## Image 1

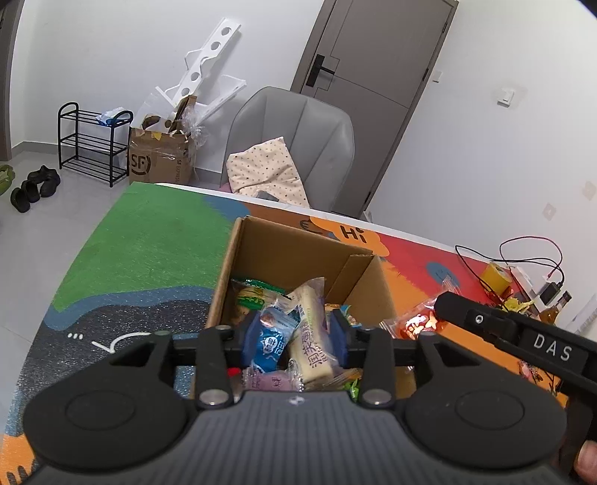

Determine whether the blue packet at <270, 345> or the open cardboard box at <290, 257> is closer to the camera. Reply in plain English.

Of the two, the blue packet at <270, 345> and the open cardboard box at <290, 257>, the one nearest the camera is the blue packet.

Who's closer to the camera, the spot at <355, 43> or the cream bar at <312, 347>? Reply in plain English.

In the comparison between the spot at <355, 43> and the cream bar at <312, 347>, the closer to the camera is the cream bar at <312, 347>.

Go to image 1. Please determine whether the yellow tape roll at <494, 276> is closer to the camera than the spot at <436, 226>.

Yes.

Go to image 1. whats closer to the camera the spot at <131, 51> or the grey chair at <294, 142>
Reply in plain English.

The nearer to the camera, of the spot at <131, 51> and the grey chair at <294, 142>, is the grey chair at <294, 142>.

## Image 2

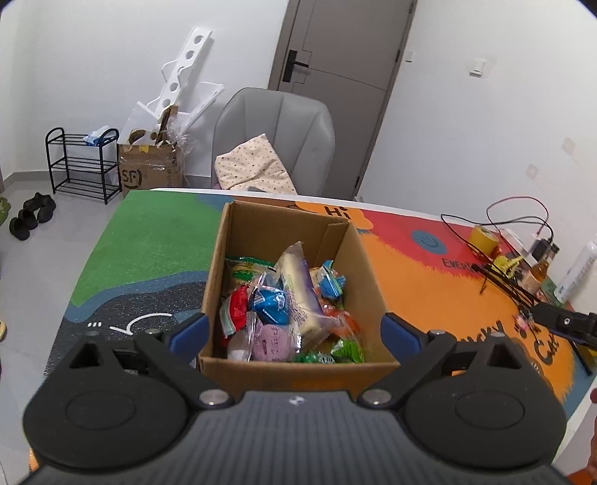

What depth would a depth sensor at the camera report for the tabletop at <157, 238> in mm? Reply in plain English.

Measured from the camera, the tabletop at <157, 238> is 391 mm away.

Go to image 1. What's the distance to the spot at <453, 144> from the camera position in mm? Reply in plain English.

From where the picture was taken, the spot at <453, 144> is about 1308 mm away.

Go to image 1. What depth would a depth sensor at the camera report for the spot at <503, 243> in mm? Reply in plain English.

The estimated depth of the spot at <503, 243> from the camera is 922 mm.

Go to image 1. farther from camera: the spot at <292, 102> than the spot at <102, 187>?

No.

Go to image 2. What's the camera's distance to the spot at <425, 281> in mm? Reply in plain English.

The spot at <425, 281> has a depth from the camera of 456 mm.

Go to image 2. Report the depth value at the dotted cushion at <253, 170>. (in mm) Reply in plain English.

In camera coordinates, the dotted cushion at <253, 170> has a depth of 1018 mm.

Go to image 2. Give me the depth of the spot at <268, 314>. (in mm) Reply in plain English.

Relative to the camera, the spot at <268, 314> sits at a depth of 254 mm.

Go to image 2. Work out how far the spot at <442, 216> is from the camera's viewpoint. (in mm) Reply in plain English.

The spot at <442, 216> appears at a camera distance of 743 mm.

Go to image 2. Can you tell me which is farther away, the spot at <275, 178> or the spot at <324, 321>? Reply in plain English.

Of the two, the spot at <275, 178> and the spot at <324, 321>, the farther is the spot at <275, 178>.

